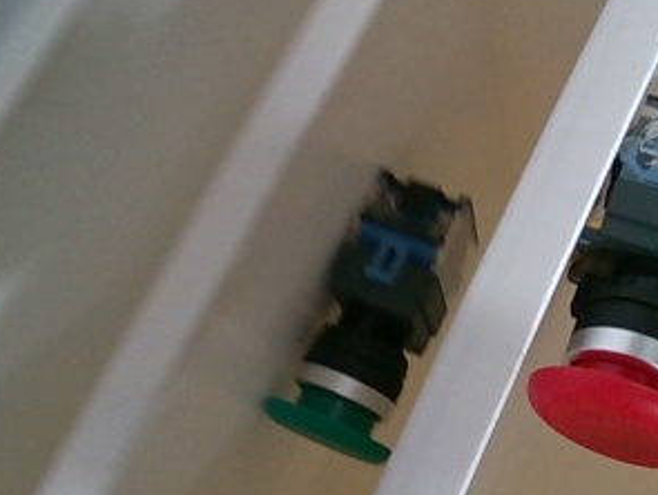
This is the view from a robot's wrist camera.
Query: Camera distance of the green cap @ <329, 422>, in inches? Roughly is fine.
Result: roughly 9 in
Query: Looking at this photo, is the spot at pixel <12, 455> farther from the camera than the spot at pixel <467, 406>?
Result: yep
Query: What's the distance between the spot at pixel <429, 154> and the green cap @ <329, 422>, in inches? Roughly is fine.
Result: roughly 4 in
Query: Which one is deeper in the image, the spot at pixel <246, 344> or the spot at pixel <429, 154>?
Result: the spot at pixel <429, 154>
Query: Depth reading at the spot at pixel <188, 261>, in inches? Roughly is fine.
Result: roughly 7 in
Query: How much is the distance from the spot at pixel <324, 195> to the spot at pixel <188, 261>, in inches? Roughly is fine.
Result: roughly 2 in
